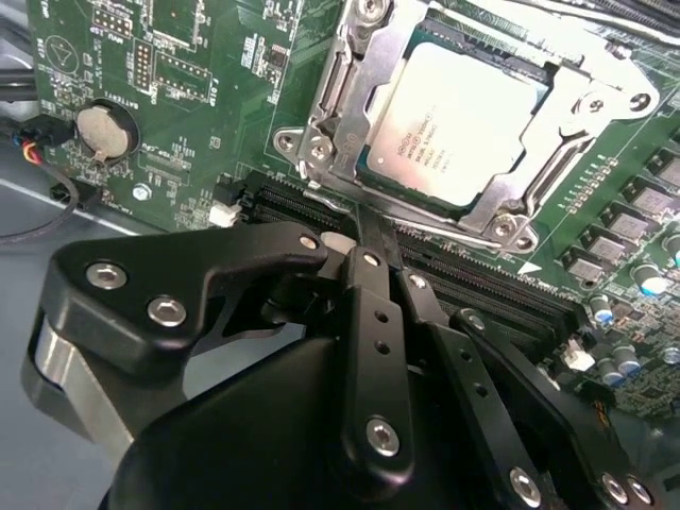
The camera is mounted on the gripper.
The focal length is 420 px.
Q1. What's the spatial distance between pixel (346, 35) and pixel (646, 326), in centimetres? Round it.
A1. 16

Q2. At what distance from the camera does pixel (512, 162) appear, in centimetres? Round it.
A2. 13

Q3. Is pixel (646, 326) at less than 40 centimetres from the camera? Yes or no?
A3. yes

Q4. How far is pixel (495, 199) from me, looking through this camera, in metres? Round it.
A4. 0.14

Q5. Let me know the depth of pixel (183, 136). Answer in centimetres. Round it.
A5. 16

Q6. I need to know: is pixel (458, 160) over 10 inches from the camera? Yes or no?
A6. no

